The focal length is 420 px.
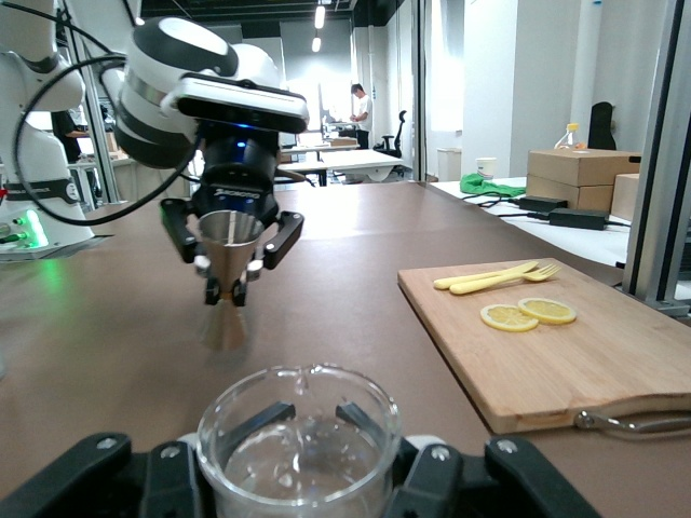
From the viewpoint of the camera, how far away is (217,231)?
0.964ft

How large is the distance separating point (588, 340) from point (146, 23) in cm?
49.1

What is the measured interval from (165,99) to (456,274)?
40.9cm

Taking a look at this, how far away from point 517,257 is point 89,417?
0.62 meters

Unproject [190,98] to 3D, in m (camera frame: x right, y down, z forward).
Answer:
(-0.117, -0.120, 0.308)

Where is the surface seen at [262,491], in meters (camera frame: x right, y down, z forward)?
(-0.025, 0.066, 0.119)

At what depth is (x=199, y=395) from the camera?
37.0 cm

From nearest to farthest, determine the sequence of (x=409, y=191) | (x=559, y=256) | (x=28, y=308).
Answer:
(x=28, y=308), (x=559, y=256), (x=409, y=191)

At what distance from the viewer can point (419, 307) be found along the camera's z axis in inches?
19.23

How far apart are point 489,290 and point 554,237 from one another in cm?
37.9

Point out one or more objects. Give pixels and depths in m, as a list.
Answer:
- cup (298, 440): 0.135 m
- jigger (229, 251): 0.289 m

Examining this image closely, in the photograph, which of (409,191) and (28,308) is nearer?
(28,308)

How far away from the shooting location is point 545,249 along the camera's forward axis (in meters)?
0.72

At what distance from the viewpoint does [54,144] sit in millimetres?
869

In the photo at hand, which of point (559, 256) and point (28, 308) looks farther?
point (559, 256)

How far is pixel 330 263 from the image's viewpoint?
0.71 metres

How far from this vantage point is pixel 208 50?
13.93 inches

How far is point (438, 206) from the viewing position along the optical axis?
3.774 feet
